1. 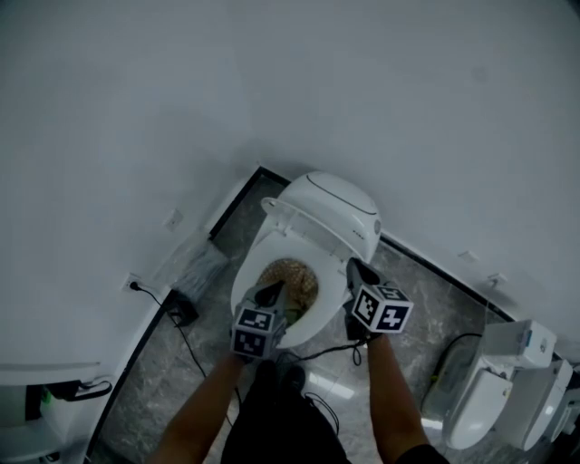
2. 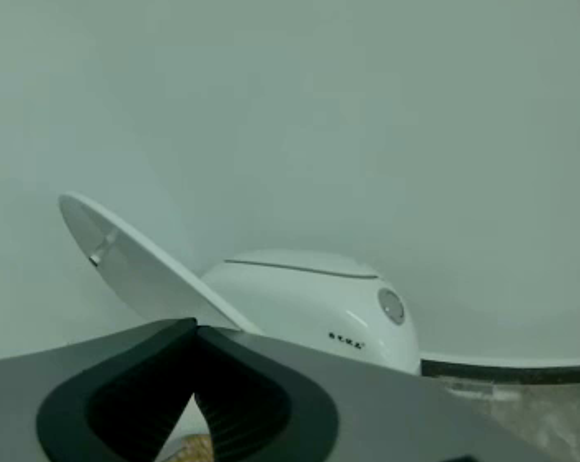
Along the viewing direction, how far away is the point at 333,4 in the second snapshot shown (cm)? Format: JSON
{"answer_cm": 30.4}

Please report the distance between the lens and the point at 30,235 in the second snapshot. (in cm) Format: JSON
{"answer_cm": 39.5}

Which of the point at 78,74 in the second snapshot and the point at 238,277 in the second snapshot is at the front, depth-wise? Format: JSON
{"answer": "point at 238,277 in the second snapshot"}

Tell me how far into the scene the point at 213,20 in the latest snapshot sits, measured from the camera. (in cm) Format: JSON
{"answer_cm": 36.7}

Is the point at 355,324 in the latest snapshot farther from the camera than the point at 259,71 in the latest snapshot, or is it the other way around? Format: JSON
{"answer": "point at 259,71 in the latest snapshot"}

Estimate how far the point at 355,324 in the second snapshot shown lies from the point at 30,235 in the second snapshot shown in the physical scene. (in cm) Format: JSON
{"answer_cm": 70.9}

